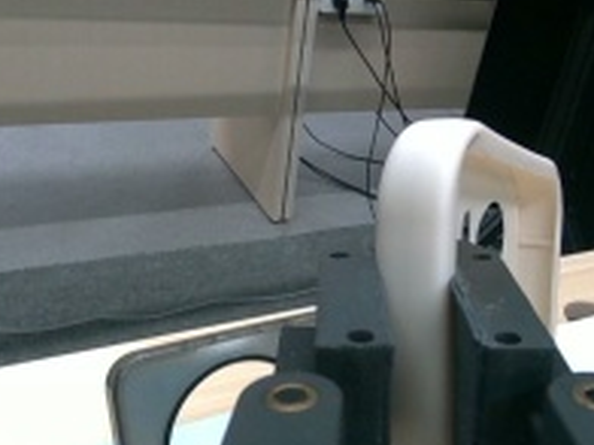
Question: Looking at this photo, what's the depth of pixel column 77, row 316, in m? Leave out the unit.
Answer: 1.465

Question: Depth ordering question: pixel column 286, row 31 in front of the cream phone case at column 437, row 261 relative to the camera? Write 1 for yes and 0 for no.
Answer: 0

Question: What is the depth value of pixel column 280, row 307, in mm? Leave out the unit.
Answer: 1563

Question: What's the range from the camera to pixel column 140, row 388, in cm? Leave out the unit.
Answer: 18.7

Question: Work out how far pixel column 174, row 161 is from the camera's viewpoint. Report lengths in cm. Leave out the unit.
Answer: 217.7

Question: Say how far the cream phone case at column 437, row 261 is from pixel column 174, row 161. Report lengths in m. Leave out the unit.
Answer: 2.133

